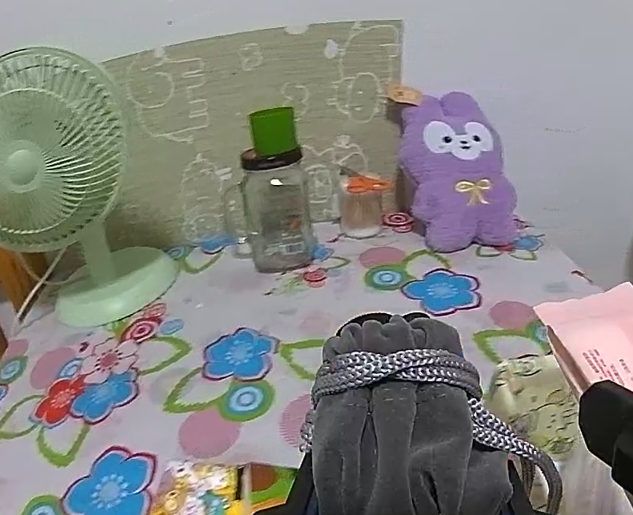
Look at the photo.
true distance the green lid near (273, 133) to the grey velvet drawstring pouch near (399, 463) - 47.5 cm
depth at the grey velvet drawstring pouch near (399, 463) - 9.0 cm
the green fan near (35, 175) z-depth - 41.4 cm
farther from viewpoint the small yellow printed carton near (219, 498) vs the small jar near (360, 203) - The small jar
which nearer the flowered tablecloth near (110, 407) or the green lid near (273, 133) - The flowered tablecloth
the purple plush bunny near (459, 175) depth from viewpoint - 57.2 cm
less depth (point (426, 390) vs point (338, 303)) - Point (426, 390)
